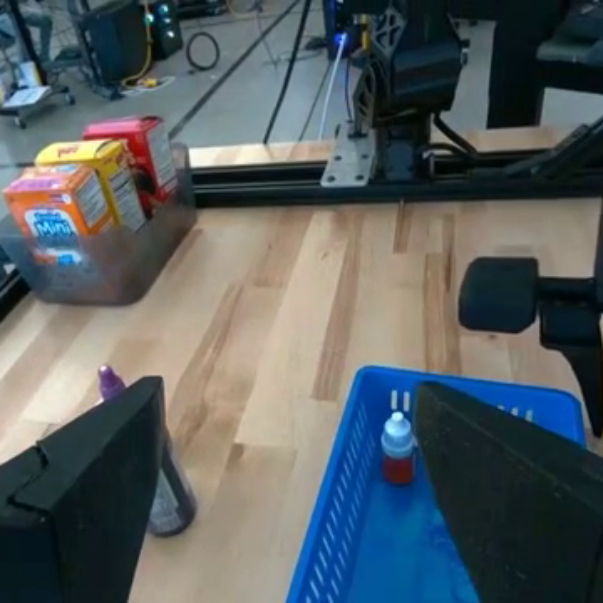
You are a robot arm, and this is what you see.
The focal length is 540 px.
Q: In the camera image, which side of the purple bottle near (175, 496) is the hand on: right or left?
A: right
Q: The purple bottle near (175, 496) is the target. Which way does the blue perforated plastic tray near (379, 555) have to move in the image to reach it, right or left?
A: left
Q: in this photo, which way does the small orange-filled bottle near (397, 438) have to slide to end up at the purple bottle near (175, 496): right or left?
A: left
Q: With respect to the image's vertical axis, is the blue perforated plastic tray near (379, 555) displaced down or up from the small orange-filled bottle near (397, 438)?
A: down
Q: For the gripper to back away from the purple bottle near (175, 496), is the correct image-space direction up or down?
A: up
Q: would the gripper's fingertips end up short of the purple bottle near (175, 496) after going 0.08 metres forward? (Y/N)
A: Y
